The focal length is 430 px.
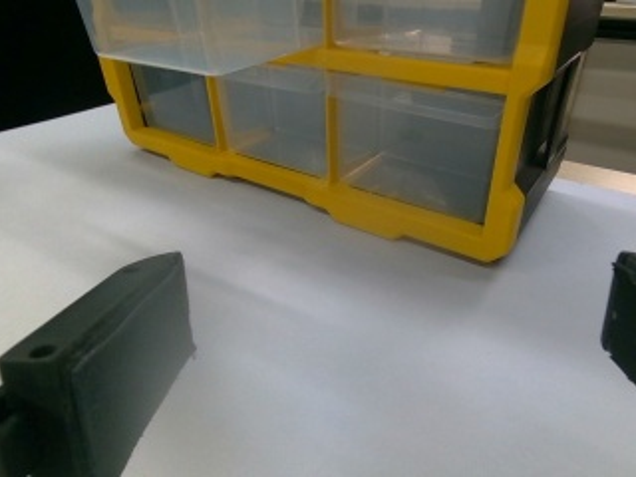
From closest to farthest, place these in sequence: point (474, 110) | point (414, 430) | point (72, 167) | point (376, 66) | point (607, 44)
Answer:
point (414, 430) → point (474, 110) → point (376, 66) → point (72, 167) → point (607, 44)

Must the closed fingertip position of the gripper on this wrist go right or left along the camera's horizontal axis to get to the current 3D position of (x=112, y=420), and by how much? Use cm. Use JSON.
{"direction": "left", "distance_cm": 5.0}

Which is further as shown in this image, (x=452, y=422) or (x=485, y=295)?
(x=485, y=295)

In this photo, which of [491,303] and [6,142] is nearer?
[491,303]

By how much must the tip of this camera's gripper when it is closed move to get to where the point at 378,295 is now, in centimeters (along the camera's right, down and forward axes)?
(1.7, 2.7, 14.2)

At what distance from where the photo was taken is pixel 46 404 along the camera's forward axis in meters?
0.059

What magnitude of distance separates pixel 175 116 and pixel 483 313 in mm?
326

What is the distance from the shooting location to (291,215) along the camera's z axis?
1.103ft

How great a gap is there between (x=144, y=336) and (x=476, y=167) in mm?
227

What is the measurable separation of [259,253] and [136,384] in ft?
0.728

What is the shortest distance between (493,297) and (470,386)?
6.9 cm

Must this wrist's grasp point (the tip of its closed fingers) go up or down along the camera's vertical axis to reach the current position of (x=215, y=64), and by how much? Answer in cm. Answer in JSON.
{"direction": "up", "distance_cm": 9.6}

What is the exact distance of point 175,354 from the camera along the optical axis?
88 millimetres

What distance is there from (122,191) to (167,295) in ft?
1.099

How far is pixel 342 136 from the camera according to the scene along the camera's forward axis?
304 millimetres

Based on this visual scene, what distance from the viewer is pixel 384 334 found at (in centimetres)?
22.5

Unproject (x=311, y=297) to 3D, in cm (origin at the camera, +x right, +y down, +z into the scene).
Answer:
(-0.3, 3.4, 25.4)

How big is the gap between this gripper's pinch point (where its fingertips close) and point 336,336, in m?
0.124

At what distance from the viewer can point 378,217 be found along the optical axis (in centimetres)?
29.7

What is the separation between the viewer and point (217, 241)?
0.311 m

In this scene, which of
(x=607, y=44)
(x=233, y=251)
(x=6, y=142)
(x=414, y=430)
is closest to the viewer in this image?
(x=414, y=430)

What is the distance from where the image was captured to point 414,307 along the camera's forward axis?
0.795 ft

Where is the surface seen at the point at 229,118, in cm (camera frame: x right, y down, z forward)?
(-7.3, -10.1, 36.9)

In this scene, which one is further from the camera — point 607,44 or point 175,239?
point 607,44

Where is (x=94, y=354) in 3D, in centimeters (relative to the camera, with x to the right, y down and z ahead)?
(-3.1, 1.6, 6.3)

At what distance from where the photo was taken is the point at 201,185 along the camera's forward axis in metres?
0.389

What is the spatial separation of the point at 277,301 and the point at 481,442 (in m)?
0.131
